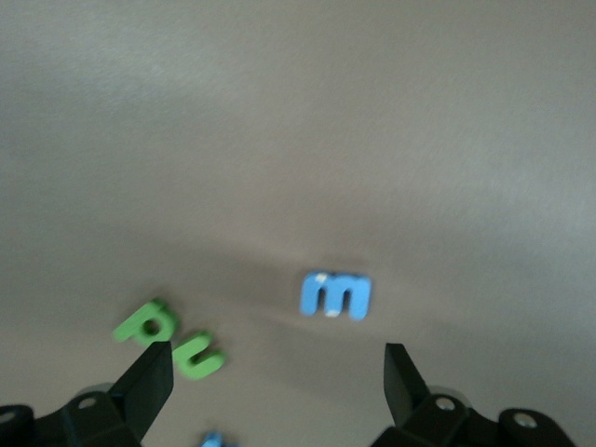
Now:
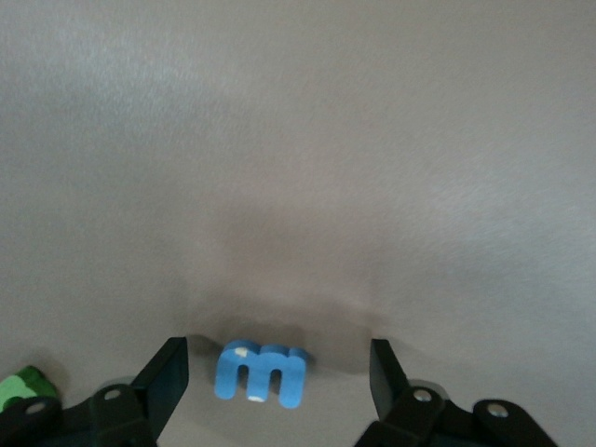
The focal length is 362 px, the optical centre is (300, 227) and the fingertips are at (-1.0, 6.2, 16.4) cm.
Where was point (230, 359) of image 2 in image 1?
[312, 284]
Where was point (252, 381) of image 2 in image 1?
[329, 300]
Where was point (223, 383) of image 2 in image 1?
[307, 303]
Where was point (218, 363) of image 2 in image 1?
[303, 287]
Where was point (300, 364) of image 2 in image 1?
[365, 286]
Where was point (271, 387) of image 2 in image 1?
[343, 304]
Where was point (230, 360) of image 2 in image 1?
[312, 284]
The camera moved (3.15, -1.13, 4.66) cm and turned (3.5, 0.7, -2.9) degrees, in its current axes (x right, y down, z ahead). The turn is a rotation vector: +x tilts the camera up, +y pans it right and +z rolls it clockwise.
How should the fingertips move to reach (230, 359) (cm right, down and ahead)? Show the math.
Same point in image 1: (312, 284)
Lens distortion: small
With the camera's turn undone = (312, 284) rotated by (-3.5, -0.7, 2.9) degrees = (304, 307)
Parallax in x = 304 - 230 = 74 px
Pixels from centre = 304 - 300 = 4 px
Depth = (focal length * move right - pixels from centre * move ahead) / parallax = (362 * 3.15 - 4 * 4.66) / 74 = (1140.3 - 18.64) / 74 = 1121.66 / 74 = 15.2 cm
Right of the camera = (x - centre x) * depth / focal length = (230 - 300) * 15.2 / 362 = -2.9 cm
Down from the camera = (y - centre y) * depth / focal length = (359 - 227) * 15.2 / 362 = 5.5 cm
From the fingertips = (right, down, depth) - fingertips = (-2.9, 5.5, 15.2) - (-1.0, 6.2, 16.4) = (-1.9, -0.7, -1.2) cm
Between the fingers? yes
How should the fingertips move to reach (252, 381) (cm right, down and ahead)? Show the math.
Same point in image 1: (329, 300)
Lens distortion: small
With the camera's turn undone = (329, 300) rotated by (-3.5, -0.7, 2.9) degrees = (321, 325)
Parallax in x = 321 - 252 = 69 px
Pixels from centre = 321 - 300 = 21 px
Depth = (focal length * move right - pixels from centre * move ahead) / parallax = (362 * 3.15 - 21 * 4.66) / 69 = (1140.3 - 97.86) / 69 = 1042.44 / 69 = 15.1 cm
Right of the camera = (x - centre x) * depth / focal length = (252 - 300) * 15.1 / 362 = -2.0 cm
Down from the camera = (y - centre y) * depth / focal length = (381 - 227) * 15.1 / 362 = 6.4 cm
From the fingertips = (right, down, depth) - fingertips = (-2.0, 6.4, 15.1) - (-1.0, 6.2, 16.4) = (-1.0, 0.2, -1.3) cm
Between the fingers? yes
